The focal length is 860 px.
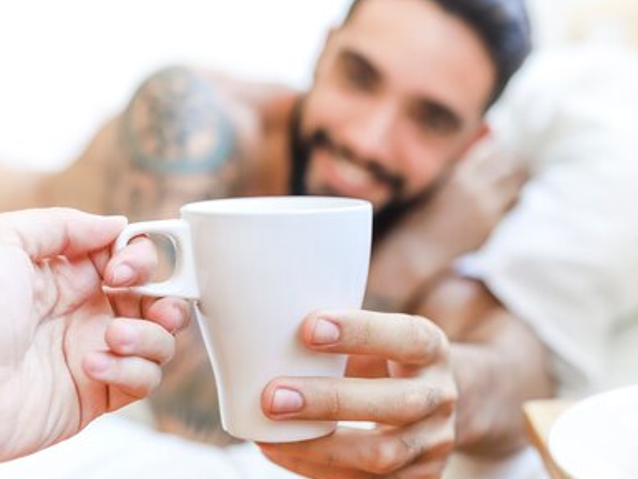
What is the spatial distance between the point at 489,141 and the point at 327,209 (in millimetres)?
329

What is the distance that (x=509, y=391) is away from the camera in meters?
0.52

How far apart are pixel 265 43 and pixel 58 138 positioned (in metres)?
0.19

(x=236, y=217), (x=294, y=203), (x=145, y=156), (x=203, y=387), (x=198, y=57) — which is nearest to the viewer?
(x=236, y=217)

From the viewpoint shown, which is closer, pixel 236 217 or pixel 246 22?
pixel 236 217

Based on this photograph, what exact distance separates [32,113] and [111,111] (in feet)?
0.48

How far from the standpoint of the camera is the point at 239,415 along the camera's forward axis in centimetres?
34

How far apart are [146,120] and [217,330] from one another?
270mm

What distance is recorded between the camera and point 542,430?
401mm

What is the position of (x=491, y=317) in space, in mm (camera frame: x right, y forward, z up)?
(112, 556, -51)

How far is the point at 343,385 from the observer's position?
345 mm

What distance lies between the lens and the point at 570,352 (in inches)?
21.8

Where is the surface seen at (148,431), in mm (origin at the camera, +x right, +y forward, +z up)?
(-98, 495, -110)

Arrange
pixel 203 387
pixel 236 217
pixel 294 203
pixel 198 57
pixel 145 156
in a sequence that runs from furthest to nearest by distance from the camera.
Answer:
pixel 198 57 > pixel 145 156 > pixel 203 387 > pixel 294 203 > pixel 236 217

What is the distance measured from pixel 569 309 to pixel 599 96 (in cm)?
21

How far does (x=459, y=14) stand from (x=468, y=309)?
19cm

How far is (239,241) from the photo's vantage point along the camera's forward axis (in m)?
0.30

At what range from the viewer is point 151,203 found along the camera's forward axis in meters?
0.52

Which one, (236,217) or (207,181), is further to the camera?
(207,181)

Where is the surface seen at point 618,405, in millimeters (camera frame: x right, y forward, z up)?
(132, 376, -73)

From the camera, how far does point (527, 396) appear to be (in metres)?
0.53

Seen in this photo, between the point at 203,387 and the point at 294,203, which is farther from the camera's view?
the point at 203,387

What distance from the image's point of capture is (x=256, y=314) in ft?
1.04
